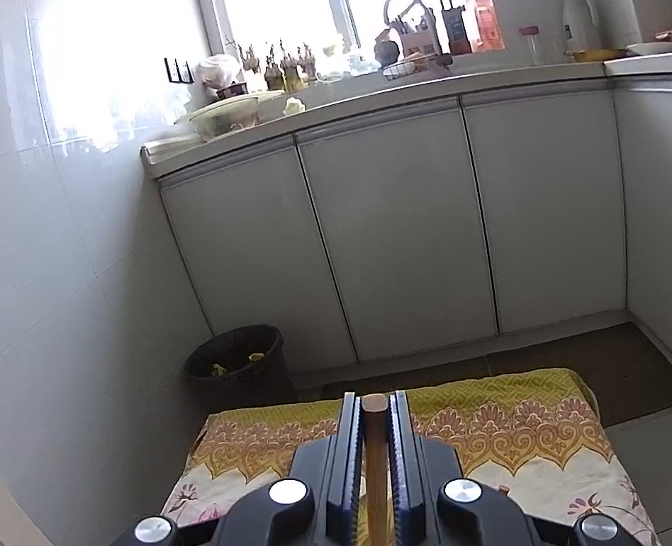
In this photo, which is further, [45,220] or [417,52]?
[417,52]

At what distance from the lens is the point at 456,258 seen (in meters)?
1.073

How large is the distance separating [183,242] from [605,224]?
44.60 inches

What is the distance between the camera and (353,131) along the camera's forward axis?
0.995m

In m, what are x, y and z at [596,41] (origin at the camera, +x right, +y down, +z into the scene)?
(0.859, -0.813, 1.144)

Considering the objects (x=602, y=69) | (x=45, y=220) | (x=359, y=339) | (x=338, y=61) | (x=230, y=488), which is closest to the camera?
(x=230, y=488)

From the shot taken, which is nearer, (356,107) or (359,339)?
(356,107)

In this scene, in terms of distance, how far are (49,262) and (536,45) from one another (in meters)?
1.556

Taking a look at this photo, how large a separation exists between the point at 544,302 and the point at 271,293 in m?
0.741

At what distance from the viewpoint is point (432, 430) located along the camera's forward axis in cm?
56.4

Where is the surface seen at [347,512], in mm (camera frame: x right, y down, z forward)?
(1, 44, 72)

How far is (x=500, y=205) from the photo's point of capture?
101.2cm

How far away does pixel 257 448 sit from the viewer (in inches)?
24.49

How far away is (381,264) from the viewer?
3.616ft

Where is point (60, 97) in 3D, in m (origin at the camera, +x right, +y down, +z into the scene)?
(-0.596, -0.381, 0.748)

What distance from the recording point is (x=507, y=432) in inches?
20.34

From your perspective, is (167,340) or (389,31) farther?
(389,31)

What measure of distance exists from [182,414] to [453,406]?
26.99 inches

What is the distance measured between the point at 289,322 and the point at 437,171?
560mm

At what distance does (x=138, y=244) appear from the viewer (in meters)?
0.982

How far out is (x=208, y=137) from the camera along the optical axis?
4.080 ft

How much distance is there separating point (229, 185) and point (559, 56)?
1.178 m

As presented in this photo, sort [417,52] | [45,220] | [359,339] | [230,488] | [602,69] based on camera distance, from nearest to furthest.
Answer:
[230,488] < [45,220] < [602,69] < [359,339] < [417,52]
